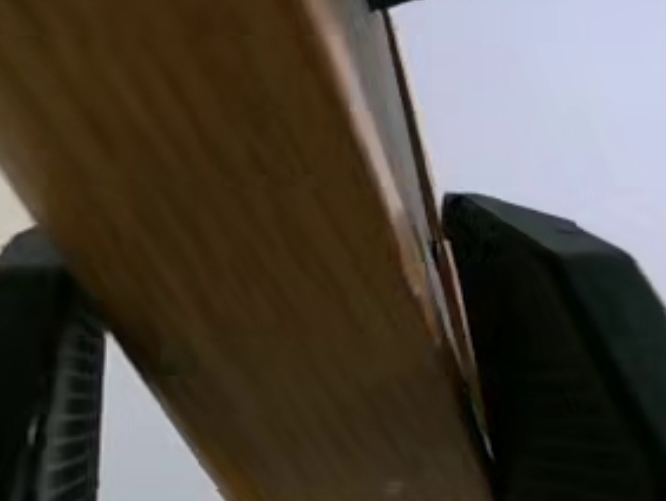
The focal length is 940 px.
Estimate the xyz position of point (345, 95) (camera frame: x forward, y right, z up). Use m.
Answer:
(0.065, 0.001, 0.011)

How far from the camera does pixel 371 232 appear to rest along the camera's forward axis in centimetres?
7.1

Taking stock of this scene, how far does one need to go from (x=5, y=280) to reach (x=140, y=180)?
1.9cm

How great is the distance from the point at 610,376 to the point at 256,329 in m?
0.026

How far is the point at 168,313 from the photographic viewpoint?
7.4 centimetres

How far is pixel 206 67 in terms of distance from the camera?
0.061 m

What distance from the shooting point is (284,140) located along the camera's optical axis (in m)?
0.065

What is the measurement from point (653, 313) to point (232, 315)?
32 millimetres

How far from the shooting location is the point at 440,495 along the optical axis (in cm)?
9.5

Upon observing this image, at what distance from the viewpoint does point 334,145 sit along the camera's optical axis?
6.6cm

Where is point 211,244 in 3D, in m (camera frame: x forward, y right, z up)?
(0.070, -0.009, 0.000)

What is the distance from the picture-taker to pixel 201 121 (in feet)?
0.207

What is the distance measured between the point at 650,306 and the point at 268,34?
3.8 centimetres

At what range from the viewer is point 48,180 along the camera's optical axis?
2.57 inches

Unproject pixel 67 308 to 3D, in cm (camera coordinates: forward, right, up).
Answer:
(7.4, -2.2, -0.5)

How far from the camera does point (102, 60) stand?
60mm

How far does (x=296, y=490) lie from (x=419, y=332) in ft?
0.086
